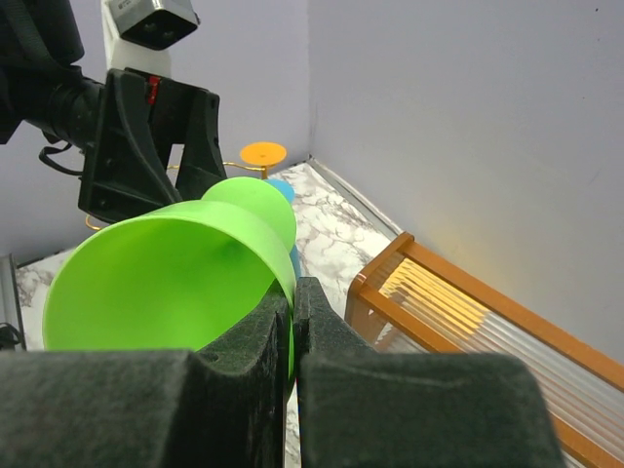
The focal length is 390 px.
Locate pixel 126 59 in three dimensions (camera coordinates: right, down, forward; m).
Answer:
(-0.130, -0.122, 0.263)

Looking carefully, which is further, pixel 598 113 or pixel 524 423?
pixel 598 113

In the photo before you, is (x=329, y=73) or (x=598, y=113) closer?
(x=598, y=113)

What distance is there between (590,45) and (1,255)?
3.493 feet

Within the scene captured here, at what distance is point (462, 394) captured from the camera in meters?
0.033

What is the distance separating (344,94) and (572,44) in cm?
47.7

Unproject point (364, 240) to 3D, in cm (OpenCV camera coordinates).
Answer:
(11.0, 1.0, 84.5)

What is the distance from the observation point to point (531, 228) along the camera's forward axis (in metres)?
0.591

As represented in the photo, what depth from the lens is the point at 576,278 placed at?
55.9 cm

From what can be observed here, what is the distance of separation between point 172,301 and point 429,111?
0.616 metres

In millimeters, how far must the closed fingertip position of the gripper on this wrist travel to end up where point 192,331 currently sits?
64

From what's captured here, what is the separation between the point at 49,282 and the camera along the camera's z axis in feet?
2.471

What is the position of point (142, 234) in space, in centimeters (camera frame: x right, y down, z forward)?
(-6.9, -0.1, 15.5)

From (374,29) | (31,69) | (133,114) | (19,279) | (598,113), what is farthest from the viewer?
(19,279)

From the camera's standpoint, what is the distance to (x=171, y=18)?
254 mm

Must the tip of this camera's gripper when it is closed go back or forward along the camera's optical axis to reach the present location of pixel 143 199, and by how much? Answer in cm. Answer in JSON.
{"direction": "forward", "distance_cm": 11.4}

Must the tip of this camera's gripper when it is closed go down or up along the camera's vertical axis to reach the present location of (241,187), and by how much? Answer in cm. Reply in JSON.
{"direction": "up", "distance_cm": 5.2}

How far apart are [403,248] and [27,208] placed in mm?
752

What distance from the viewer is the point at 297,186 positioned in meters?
0.975

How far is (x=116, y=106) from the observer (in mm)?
244

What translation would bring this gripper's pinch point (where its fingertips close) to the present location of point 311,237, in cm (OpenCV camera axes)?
(0.2, -1.5, 70.0)

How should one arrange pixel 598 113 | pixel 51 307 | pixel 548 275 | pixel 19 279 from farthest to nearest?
pixel 19 279
pixel 548 275
pixel 598 113
pixel 51 307

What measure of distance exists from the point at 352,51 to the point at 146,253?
0.740 meters

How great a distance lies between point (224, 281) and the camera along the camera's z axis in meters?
0.192

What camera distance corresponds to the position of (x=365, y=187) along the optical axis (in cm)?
93.1

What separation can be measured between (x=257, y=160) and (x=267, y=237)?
48.4cm

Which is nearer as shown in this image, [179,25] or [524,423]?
[524,423]
